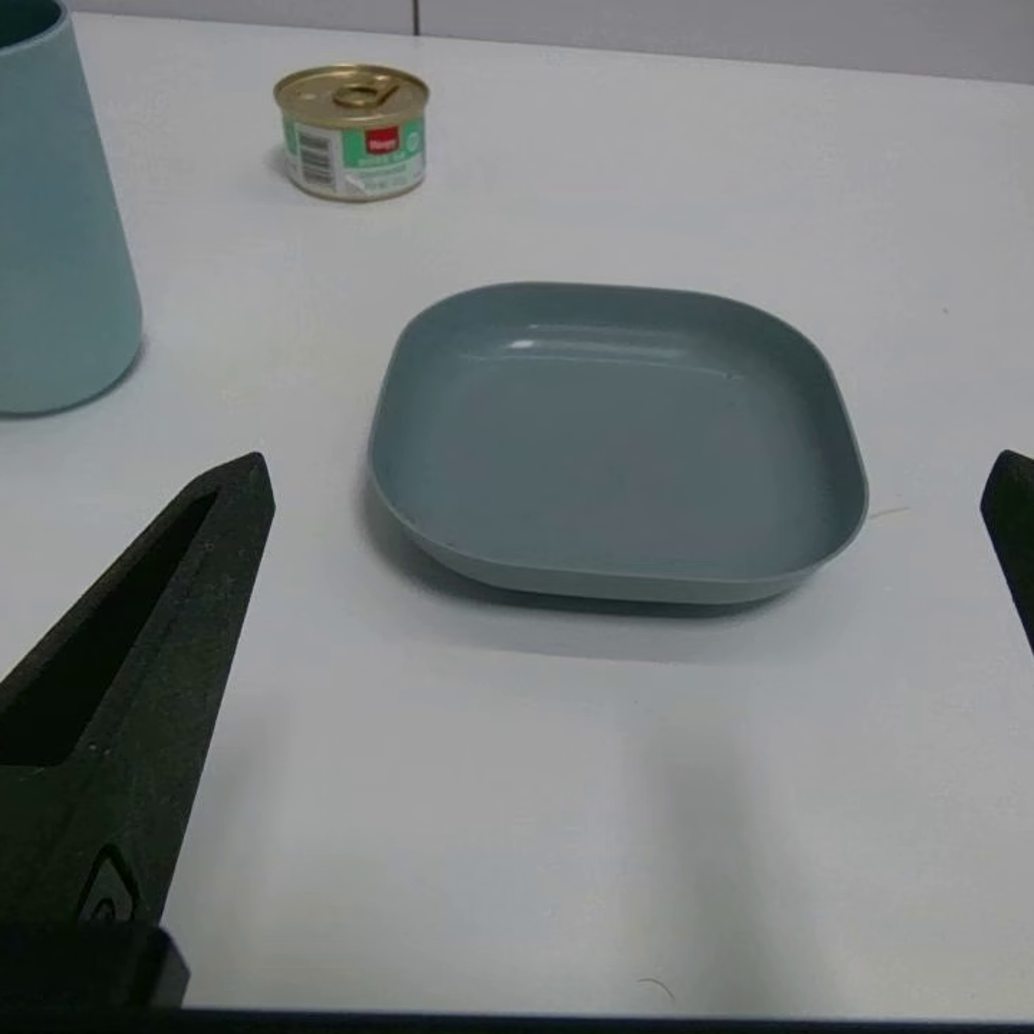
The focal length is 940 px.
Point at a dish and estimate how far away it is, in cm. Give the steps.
Location: (622, 447)
Edge pixels: (373, 426), (863, 461)
Apparent span = sqrt((863 - 373)^2 + (461 - 426)^2) = 491 px
Actual span ≈ 13.9 cm
Distance from the camera = focal length * actual span / apparent span = 940 * 13.9 / 491 = 26.6 cm
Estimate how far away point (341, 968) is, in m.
0.18
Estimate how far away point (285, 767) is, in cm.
20.9
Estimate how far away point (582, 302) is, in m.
0.33
